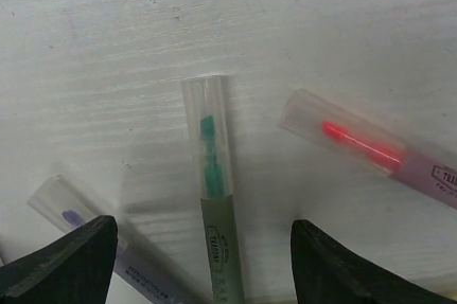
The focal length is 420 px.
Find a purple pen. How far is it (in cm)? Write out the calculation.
Position in the image: (313, 119)
Edge pixels: (418, 189), (433, 159)
Size in pixels = sqrt((433 - 418)^2 + (189 - 159)^2) = 34 px
Physical size ≈ 1.1 cm
Distance from the camera = focal length * physical size / size in pixels = 420 * 1.1 / 34 = 13.6 cm
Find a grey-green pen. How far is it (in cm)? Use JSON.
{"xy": [203, 93], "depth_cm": 13.2}
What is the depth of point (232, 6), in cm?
12.1
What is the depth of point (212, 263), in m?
0.147
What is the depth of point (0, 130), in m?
0.147
